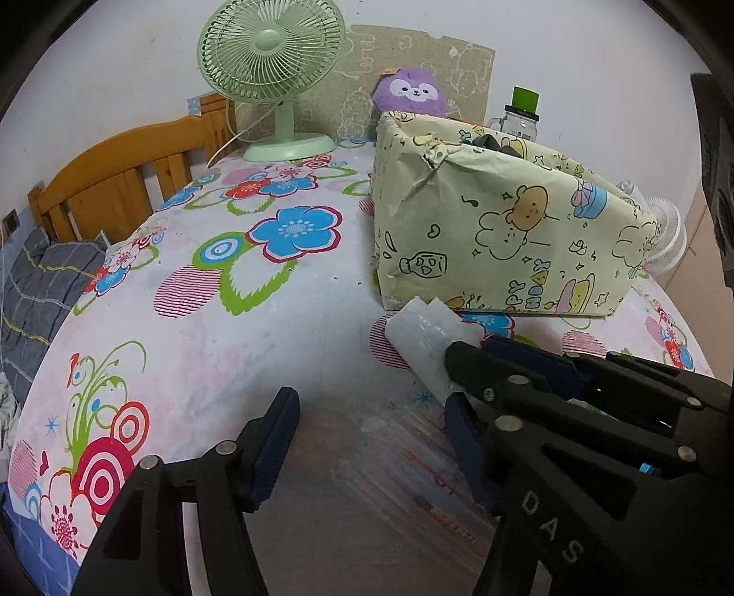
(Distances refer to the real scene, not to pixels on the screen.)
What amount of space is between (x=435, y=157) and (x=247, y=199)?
10.14 inches

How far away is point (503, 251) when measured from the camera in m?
0.129

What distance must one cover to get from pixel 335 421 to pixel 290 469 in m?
0.030

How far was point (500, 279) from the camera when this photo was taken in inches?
5.66

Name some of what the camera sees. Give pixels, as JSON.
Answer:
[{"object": "wooden headboard", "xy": [115, 183]}, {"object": "green fan", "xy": [271, 73]}, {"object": "clear plastic bag", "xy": [426, 472]}, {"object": "white fan", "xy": [665, 234]}]

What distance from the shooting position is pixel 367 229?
0.234m

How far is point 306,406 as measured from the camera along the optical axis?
124mm

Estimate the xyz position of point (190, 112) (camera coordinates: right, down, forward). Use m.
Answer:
(-0.408, -0.475, 0.409)

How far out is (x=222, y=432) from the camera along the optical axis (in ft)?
0.359

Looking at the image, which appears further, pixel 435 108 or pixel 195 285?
pixel 435 108

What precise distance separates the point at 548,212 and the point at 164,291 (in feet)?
0.817

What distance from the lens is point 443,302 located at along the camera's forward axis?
156mm

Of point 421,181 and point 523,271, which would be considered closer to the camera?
point 421,181

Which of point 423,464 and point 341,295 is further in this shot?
point 341,295

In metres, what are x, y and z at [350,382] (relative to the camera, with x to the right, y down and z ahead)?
(-0.009, 0.030, 0.134)

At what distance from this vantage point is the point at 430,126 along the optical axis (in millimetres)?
200

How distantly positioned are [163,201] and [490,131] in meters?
0.763

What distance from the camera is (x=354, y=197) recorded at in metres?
0.283
